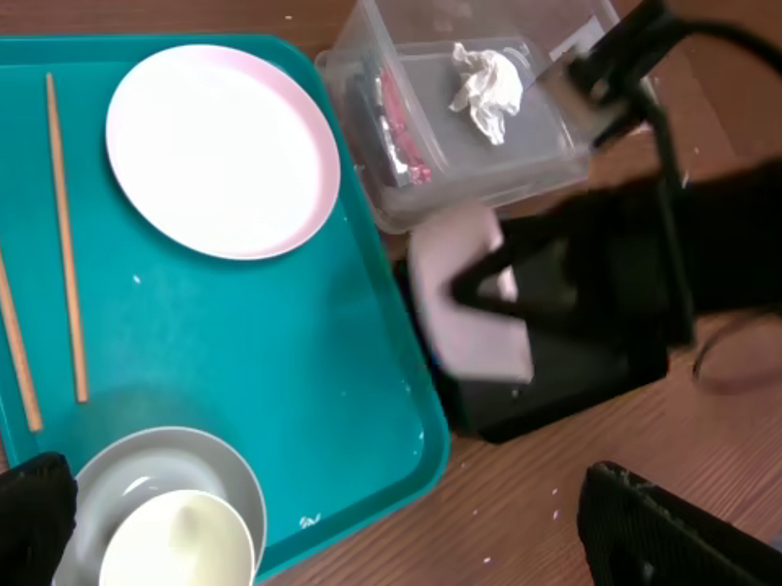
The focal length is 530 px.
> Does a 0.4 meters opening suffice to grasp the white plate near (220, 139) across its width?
yes
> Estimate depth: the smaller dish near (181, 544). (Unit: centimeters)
Around 26.7 centimeters.
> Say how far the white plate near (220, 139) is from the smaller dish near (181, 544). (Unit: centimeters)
About 30.1 centimeters apart.
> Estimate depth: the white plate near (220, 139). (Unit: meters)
Close to 0.430 meters.
